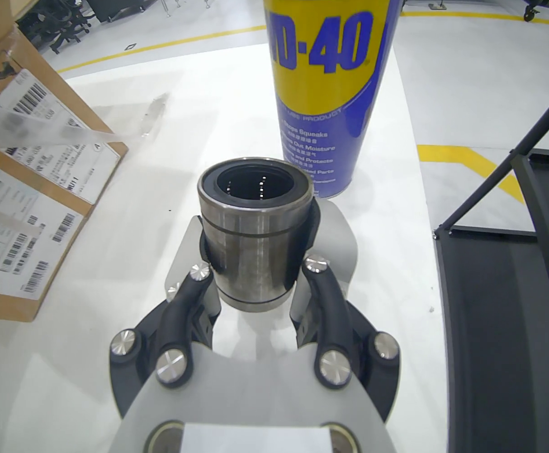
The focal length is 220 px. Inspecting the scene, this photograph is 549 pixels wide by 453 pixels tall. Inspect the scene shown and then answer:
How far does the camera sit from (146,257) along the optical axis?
0.685 feet

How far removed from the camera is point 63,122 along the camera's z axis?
191 mm

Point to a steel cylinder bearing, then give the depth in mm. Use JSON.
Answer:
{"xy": [255, 233], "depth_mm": 88}

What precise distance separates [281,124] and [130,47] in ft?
10.904

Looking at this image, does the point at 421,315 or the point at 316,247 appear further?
the point at 421,315

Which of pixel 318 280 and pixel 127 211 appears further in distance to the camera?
pixel 127 211

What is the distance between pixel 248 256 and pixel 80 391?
0.705 ft

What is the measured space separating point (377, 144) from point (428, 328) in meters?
0.176

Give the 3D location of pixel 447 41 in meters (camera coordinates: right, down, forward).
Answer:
(1.148, -1.217, 1.304)

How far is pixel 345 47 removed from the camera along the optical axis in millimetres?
92

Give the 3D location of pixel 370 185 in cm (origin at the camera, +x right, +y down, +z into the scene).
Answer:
(9.1, -3.9, 20.9)

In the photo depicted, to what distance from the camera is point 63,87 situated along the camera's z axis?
18.5 cm

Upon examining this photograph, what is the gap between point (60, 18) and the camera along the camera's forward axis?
8.483 feet

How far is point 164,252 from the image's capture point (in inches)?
8.21

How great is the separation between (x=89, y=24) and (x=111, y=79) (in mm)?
4751

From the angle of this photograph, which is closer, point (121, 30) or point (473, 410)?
point (473, 410)

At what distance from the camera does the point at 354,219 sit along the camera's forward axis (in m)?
0.197

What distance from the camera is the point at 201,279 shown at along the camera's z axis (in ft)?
0.277
